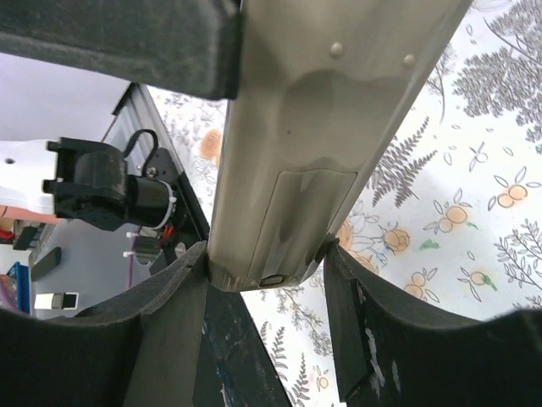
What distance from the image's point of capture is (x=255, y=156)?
90 mm

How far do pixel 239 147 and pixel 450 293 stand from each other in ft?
0.635

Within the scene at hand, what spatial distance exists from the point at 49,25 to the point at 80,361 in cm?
6.2

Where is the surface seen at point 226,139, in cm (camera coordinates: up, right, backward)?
(1.8, -1.2, -9.0)

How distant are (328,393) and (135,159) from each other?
18.18 inches

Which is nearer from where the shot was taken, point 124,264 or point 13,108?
point 124,264

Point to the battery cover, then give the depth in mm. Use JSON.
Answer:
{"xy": [301, 224], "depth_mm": 114}

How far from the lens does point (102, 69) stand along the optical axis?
0.200ft

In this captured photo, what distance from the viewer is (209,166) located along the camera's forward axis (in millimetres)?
414

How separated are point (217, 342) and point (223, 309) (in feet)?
0.110

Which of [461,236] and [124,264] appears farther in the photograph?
[124,264]

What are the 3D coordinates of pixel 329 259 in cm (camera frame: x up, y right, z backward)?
(-2.1, 2.4, -13.6)

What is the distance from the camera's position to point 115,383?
0.205ft

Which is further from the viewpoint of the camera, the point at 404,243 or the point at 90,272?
the point at 90,272

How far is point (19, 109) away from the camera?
1.833 ft

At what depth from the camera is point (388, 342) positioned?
68 mm

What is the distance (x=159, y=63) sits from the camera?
5.2 centimetres

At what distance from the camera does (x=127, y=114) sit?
61.4cm
